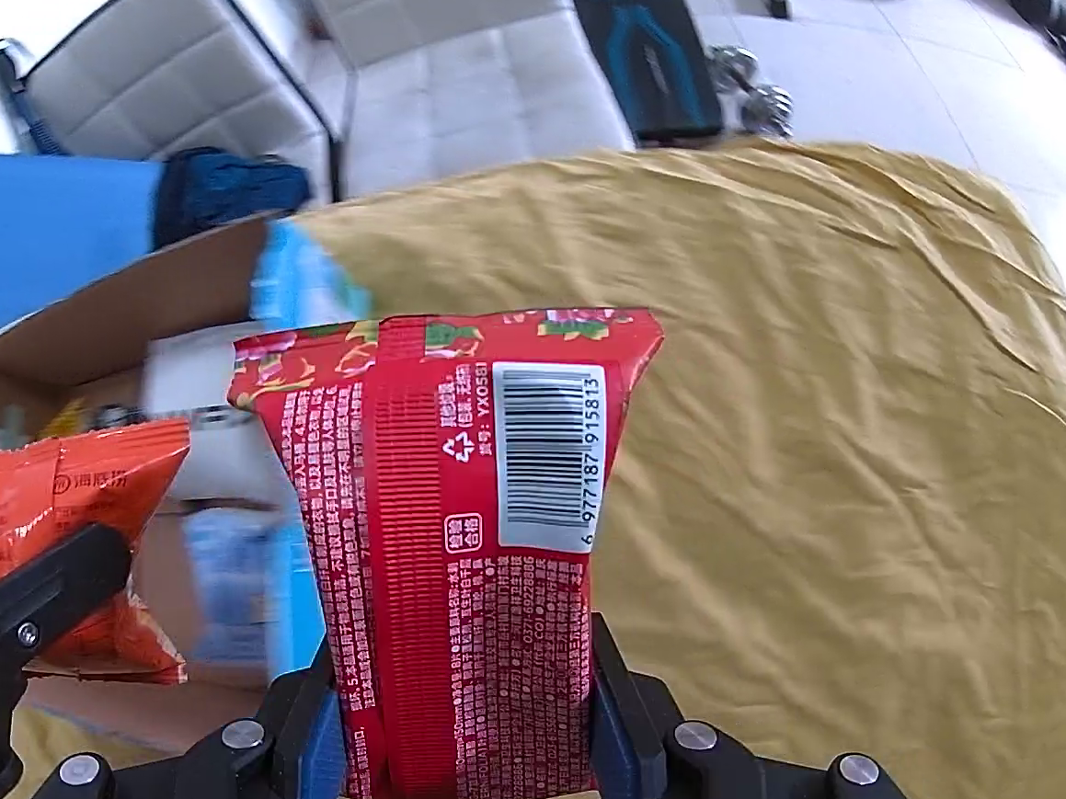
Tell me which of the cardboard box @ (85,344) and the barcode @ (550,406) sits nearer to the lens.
the barcode

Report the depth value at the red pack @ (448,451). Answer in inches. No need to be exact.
3 in

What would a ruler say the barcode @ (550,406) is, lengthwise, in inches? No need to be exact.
1 in

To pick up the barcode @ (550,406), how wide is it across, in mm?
16 mm

